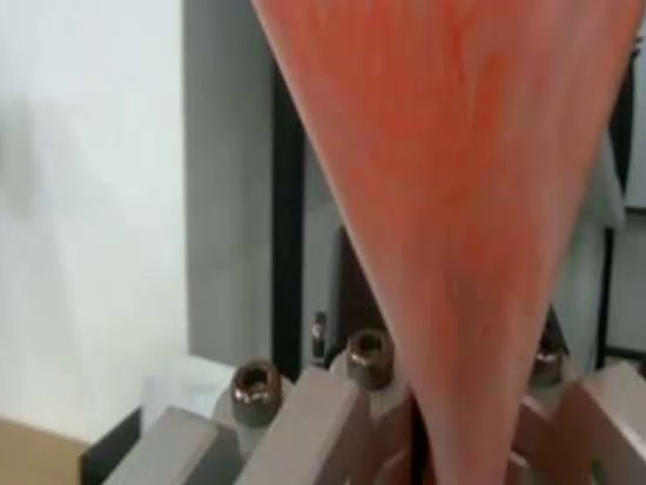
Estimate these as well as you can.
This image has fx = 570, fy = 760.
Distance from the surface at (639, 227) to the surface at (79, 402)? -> 236.6cm
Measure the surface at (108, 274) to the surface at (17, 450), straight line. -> 25.1cm
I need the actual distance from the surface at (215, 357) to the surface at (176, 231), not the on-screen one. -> 17.3cm
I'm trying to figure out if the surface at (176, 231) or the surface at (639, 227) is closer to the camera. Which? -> the surface at (176, 231)
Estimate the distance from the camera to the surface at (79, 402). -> 91.9cm
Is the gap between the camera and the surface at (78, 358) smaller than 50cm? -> no
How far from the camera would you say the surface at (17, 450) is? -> 90.2cm
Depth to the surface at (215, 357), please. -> 89.7cm
